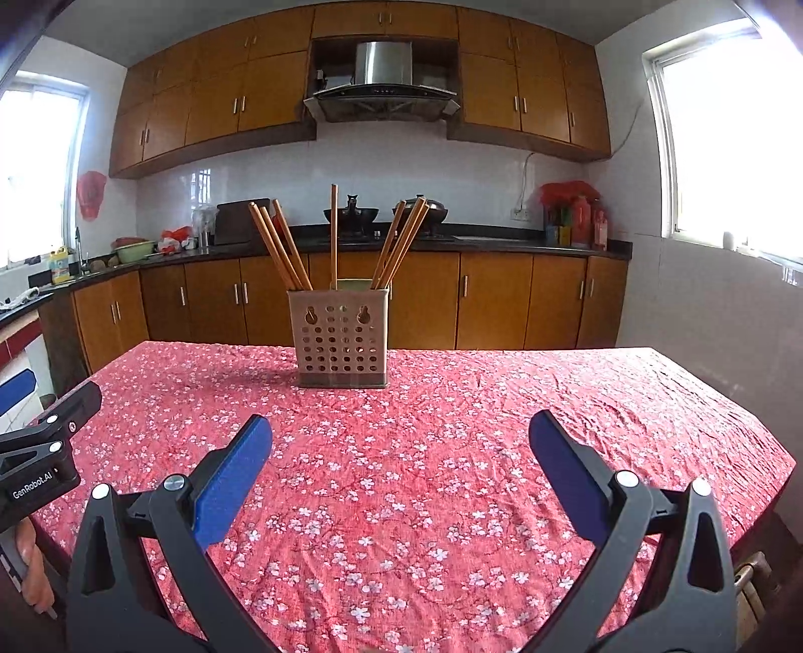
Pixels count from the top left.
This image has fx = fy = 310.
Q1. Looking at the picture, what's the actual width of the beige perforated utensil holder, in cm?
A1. approximately 12.6 cm

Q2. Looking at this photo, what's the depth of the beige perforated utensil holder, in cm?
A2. approximately 39.8 cm

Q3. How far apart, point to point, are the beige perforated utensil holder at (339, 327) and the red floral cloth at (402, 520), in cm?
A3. approximately 25.2 cm

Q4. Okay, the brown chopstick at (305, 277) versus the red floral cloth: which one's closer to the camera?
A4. the red floral cloth

